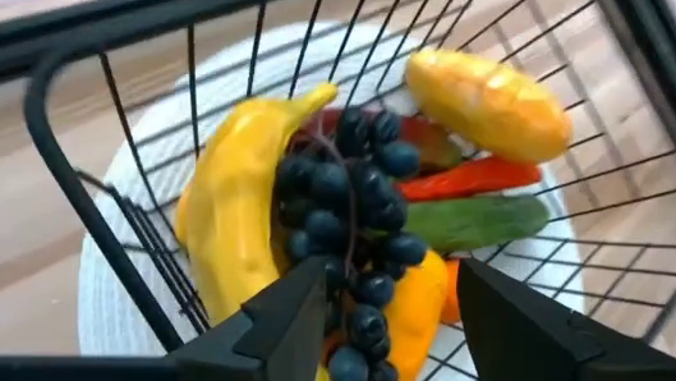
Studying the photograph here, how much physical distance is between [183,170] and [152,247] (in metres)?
0.047

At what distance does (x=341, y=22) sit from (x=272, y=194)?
0.173m

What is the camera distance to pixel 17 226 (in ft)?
0.700

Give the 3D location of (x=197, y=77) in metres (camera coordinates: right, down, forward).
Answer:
(-0.085, -0.069, 0.259)

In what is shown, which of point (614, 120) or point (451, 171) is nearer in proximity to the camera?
point (451, 171)

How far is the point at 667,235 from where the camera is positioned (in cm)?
41.2

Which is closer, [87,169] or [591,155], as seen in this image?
[87,169]

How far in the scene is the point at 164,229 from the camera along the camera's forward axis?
235 mm

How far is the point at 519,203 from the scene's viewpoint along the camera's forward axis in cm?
29.2

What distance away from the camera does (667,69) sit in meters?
0.458

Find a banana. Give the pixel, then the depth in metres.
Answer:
(238, 189), 0.176 metres

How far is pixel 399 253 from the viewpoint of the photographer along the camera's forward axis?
19.2 cm

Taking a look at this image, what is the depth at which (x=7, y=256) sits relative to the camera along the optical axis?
210 millimetres

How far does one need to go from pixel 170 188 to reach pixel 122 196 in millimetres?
25

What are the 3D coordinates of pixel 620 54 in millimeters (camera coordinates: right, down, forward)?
(312, -151, 441)

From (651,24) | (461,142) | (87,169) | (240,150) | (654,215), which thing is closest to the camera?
(240,150)

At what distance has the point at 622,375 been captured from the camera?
0.048 m

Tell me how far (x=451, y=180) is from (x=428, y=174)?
1.6 centimetres
